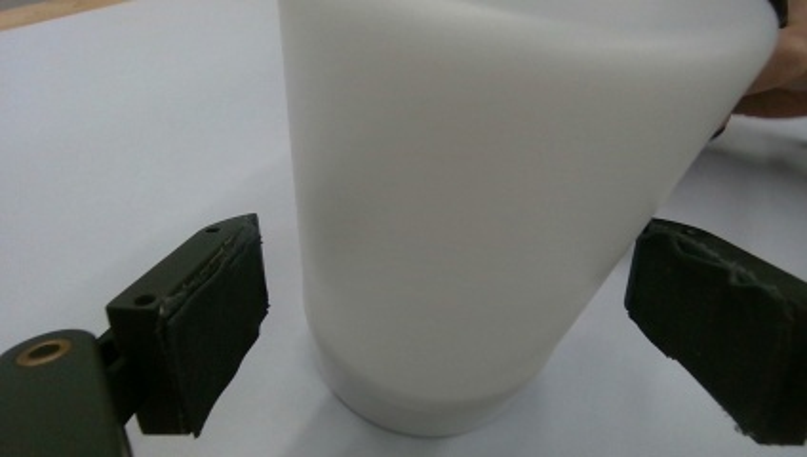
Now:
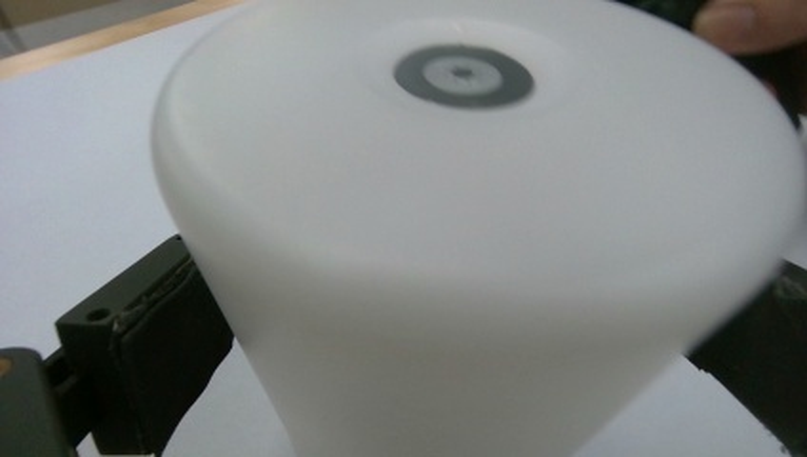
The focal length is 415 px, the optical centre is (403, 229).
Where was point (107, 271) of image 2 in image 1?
[55, 269]
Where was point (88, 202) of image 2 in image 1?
[23, 194]
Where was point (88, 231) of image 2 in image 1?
[26, 225]
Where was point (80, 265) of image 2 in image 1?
[20, 264]
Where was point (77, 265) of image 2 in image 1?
[15, 264]
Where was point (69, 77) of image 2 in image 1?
out of view
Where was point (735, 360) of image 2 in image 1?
on the gripper
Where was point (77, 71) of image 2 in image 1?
out of view
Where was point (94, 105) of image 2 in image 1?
[18, 87]
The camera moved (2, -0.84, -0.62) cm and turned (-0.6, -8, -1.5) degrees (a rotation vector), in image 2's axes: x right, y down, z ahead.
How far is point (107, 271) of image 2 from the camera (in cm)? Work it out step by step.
In image 1: (55, 269)
Lens distortion: small
Corrected for the turn = (55, 269) rotated by (0.6, 8, 1.5) degrees = (143, 253)
Shift in x = 143 − 107 = 36 px
Pixels from centre = 143 − 403 = -260 px
Depth = (focal length × move right − pixels from centre × move ahead) / shift = (415 × 2 − (-260) × (-0.62)) / 36 = (830 − 161.2) / 36 = 668.8 / 36 = 18.6 cm
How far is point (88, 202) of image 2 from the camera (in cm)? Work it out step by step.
In image 1: (23, 194)
Lens distortion: small
Corrected for the turn = (23, 194) rotated by (0.6, 8, 1.5) degrees = (119, 185)
Shift in x = 119 − 88 = 31 px
Pixels from centre = 119 − 403 = -284 px
Depth = (focal length × move right − pixels from centre × move ahead) / shift = (415 × 2 − (-284) × (-0.62)) / 31 = (830 − 176.08) / 31 = 653.92 / 31 = 21.1 cm
